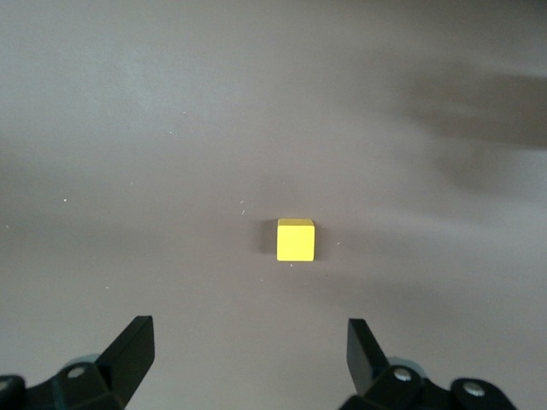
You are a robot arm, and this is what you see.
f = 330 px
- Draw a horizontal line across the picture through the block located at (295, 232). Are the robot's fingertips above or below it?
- Below
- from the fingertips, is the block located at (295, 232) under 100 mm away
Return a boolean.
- False
